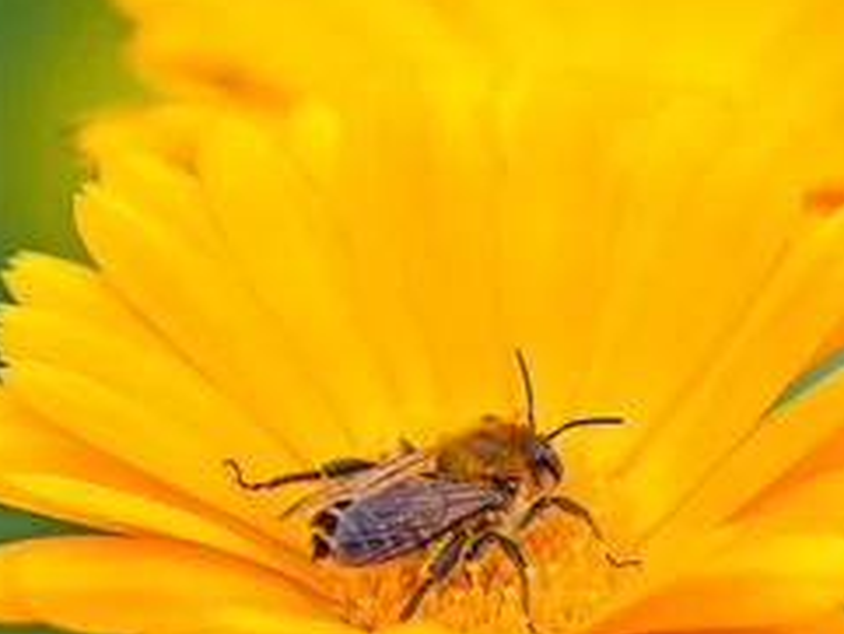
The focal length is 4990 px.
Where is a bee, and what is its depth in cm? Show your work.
Pixel: (439, 499)
Endpoints: (239, 485), (621, 418)
Apparent size = sqrt((621 - 239)^2 + (485 - 418)^2) = 388 px
Physical size ≈ 1.8 cm
Depth = focal length * physical size / apparent size = 4990 * 1.8 / 388 = 23.1 cm
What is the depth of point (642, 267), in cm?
23.2
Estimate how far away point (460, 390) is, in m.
0.247
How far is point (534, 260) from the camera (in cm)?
23.9
